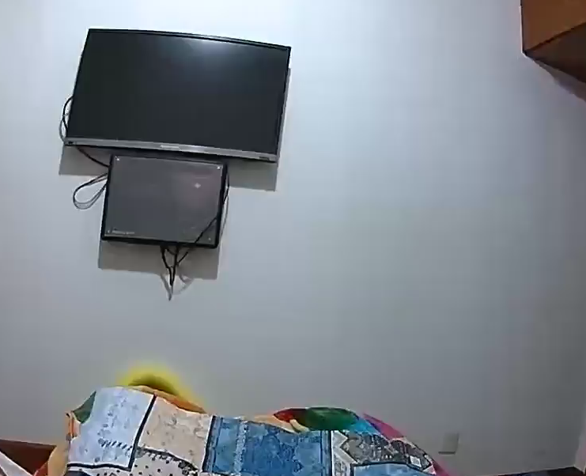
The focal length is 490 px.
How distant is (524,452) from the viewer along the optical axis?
196.5 cm

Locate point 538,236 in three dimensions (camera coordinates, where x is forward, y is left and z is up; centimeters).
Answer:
(197.2, -107.9, 4.8)

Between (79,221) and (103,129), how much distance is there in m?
0.33

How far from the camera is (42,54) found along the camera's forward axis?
5.110 feet

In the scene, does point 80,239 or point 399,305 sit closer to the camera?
point 80,239

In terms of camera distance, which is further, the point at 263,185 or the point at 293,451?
the point at 263,185

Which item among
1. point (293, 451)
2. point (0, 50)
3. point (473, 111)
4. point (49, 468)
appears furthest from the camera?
point (473, 111)

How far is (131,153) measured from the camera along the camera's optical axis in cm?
156.9

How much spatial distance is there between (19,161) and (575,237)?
235.0cm

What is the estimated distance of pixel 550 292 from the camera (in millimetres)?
1983

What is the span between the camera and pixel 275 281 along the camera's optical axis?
1.71 metres

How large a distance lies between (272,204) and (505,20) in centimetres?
143.1

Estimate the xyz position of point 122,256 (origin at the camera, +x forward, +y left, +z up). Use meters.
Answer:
(1.604, 0.582, -0.048)

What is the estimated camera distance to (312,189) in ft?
5.75

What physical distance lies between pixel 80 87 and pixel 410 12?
4.328 ft

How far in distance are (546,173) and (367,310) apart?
42.12 inches

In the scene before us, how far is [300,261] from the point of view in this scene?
5.699 feet

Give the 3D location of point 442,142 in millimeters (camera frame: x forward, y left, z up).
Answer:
(1875, -590, 400)

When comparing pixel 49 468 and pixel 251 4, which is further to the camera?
pixel 251 4

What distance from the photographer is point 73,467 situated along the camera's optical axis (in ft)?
2.35

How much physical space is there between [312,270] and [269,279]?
0.527 ft

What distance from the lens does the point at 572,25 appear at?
1638mm

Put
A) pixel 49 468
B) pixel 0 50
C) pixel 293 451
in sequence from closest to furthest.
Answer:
pixel 49 468
pixel 293 451
pixel 0 50
